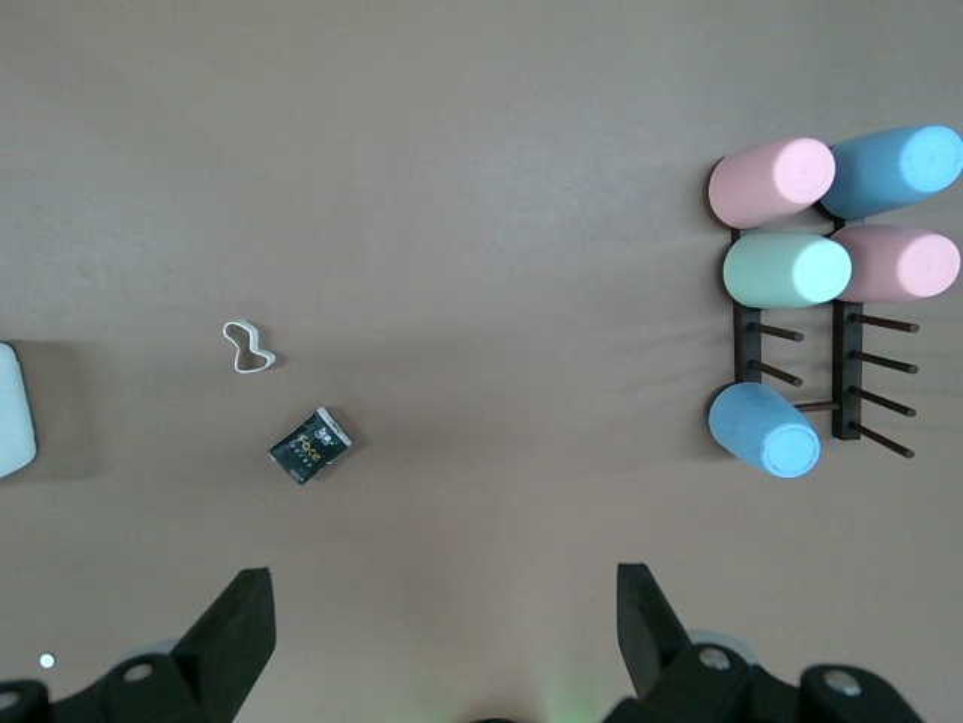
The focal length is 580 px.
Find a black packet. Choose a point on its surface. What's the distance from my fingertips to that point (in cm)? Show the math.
Where the fingertips would meet: pixel (446, 576), depth ≈ 16.4 cm
Black packet: pixel (319, 440), depth ≈ 64.3 cm
Ahead = object depth − fingertip depth = 64.3 − 16.4 = 47.9 cm
Right of the fingertips ≈ -17.2 cm
Down from the fingertips ≈ 2.5 cm
Distance = √(ahead² + right² + down²) = √(47.9² + (-17.2)² + 2.5²) = 51.0 cm
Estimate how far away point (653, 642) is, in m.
0.12
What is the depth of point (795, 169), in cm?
46.7
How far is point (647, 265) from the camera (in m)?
0.61
